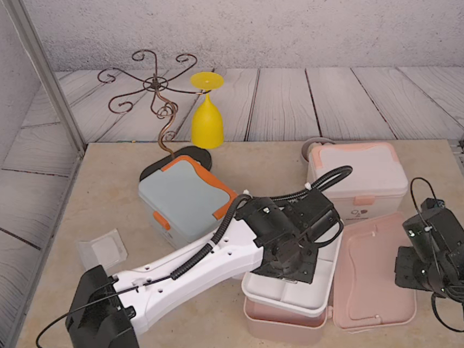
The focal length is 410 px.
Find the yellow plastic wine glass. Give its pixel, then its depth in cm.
(208, 129), 98.3 cm
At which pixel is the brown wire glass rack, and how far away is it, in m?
(156, 84), 0.924 m
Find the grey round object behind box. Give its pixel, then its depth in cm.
(306, 143), 114.6 cm
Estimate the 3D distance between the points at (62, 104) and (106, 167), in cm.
21.1
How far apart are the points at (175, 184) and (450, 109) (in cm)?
81.7
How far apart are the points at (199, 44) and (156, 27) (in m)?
0.108
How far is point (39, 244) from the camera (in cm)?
105.8
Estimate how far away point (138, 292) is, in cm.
45.2
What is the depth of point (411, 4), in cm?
95.1
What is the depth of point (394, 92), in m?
1.145
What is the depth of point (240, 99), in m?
1.150
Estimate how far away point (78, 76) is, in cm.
108.9
